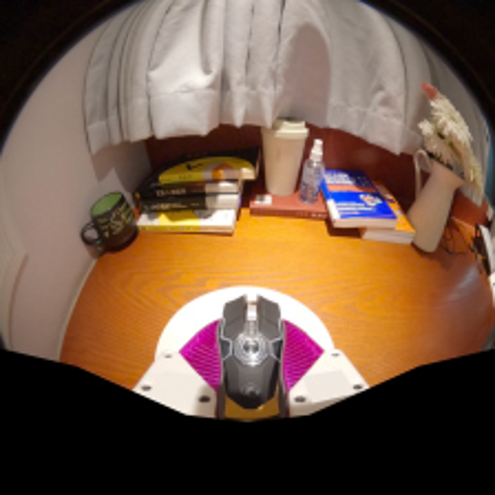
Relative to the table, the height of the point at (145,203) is 5 cm.
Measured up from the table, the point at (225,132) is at 14 cm.
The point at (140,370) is 0 cm above the table.
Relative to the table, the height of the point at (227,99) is 24 cm.
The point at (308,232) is 0 cm above the table.
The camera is 25 cm above the table.
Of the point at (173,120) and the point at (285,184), the point at (173,120) is higher.
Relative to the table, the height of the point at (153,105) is 25 cm.
